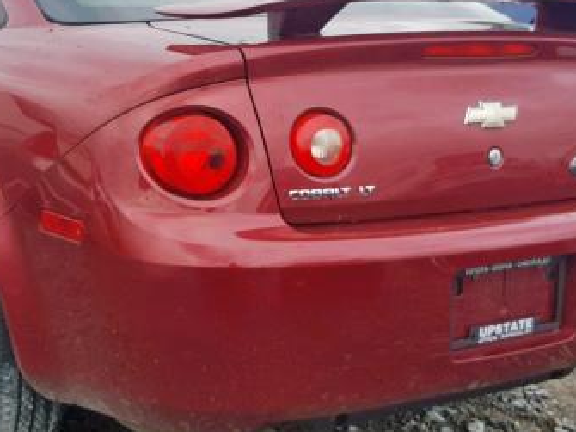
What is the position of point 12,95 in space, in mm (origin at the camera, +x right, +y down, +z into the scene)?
(-627, -273, 2334)

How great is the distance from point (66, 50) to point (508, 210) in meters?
1.04

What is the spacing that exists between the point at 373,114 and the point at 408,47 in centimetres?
19

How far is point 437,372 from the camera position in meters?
2.22

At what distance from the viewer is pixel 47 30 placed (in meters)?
2.45

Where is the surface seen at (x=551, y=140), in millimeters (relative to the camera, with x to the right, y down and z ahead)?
(584, -169, 2347)

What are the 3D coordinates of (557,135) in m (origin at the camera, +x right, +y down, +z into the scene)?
(0.60, -0.18, 2.36)

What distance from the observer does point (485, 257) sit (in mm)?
2202

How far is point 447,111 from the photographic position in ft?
7.22

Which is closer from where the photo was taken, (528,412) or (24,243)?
(24,243)

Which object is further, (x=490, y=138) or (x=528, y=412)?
(x=528, y=412)

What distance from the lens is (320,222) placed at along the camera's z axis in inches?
82.2

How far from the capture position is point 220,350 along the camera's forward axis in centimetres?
203

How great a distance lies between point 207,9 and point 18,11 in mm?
652

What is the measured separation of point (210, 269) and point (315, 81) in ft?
1.45

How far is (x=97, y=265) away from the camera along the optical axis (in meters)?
2.07

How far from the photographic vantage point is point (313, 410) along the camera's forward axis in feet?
6.97

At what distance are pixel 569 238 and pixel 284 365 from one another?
72 centimetres

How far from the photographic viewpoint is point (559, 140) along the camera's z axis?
7.76ft

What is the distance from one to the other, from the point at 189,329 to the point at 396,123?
0.59 metres
